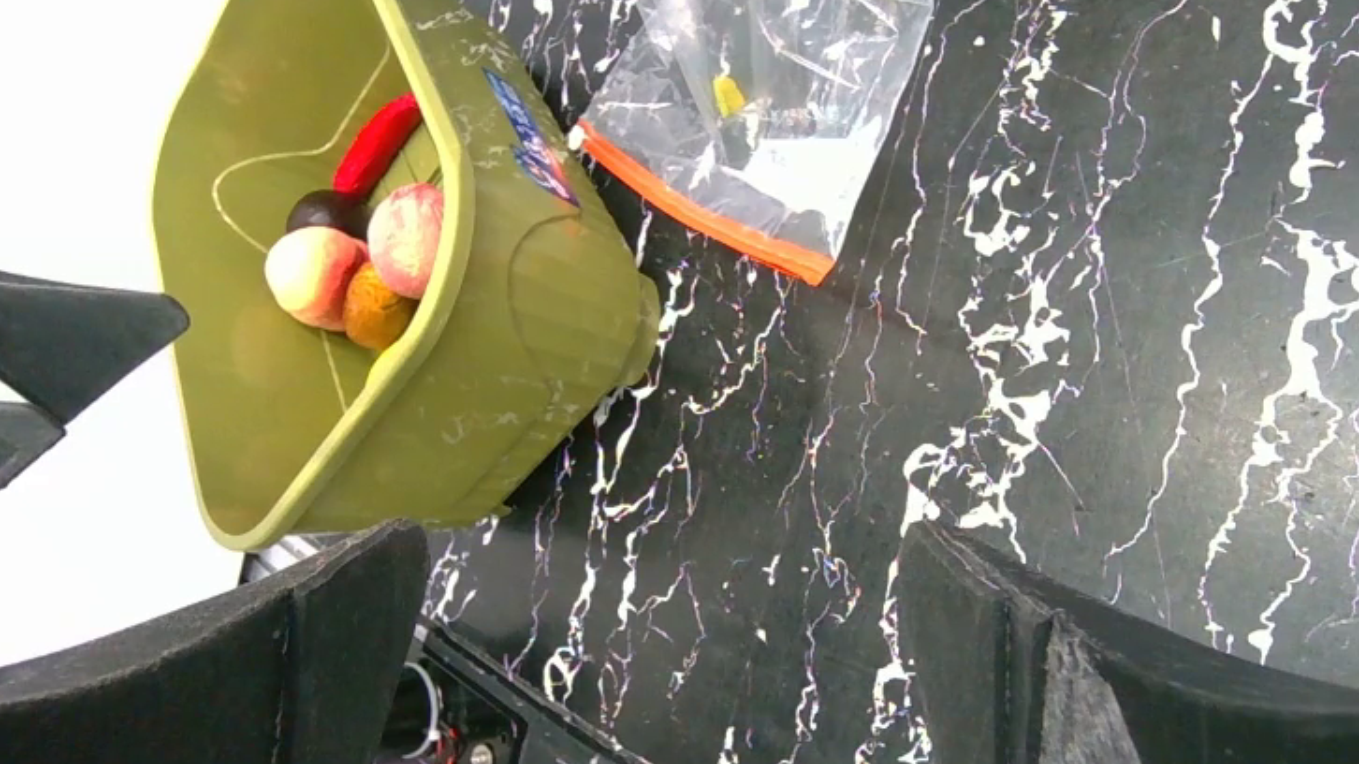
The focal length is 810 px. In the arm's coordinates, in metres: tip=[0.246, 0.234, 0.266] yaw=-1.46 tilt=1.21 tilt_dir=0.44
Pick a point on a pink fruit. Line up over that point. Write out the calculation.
Pink fruit: pixel (409, 216)
Where the gripper would land: (1052, 576)
Offset right in the image ≈ -0.346 m
Offset up in the image ≈ 0.236 m
Image right, in the arm's axes = (cos(yaw), sin(yaw)) = (cos(-1.46), sin(-1.46)) = (0.111, -0.994)
Image up, in the arm's axes = (-sin(yaw), cos(yaw)) = (0.994, 0.111)
Move = offset right · image right + offset up · image up = -0.346 · (0.111, -0.994) + 0.236 · (0.994, 0.111) = (0.196, 0.370) m
Goal = tip + move = (0.246, 0.234) + (0.196, 0.370) = (0.442, 0.604) m
Distance to move = √(0.196² + 0.370²) = 0.419 m
Lined up before the move (within 0.02 m)? 0.419 ≥ 0.02, so no
